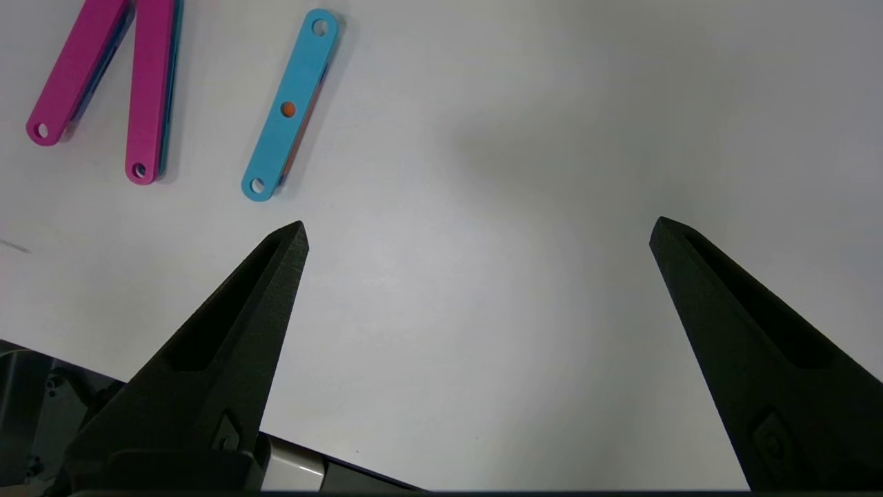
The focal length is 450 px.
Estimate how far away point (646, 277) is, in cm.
28.2
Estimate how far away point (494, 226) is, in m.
0.283
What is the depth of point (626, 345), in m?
0.291
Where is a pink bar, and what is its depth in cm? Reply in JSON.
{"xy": [161, 21], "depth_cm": 26.3}
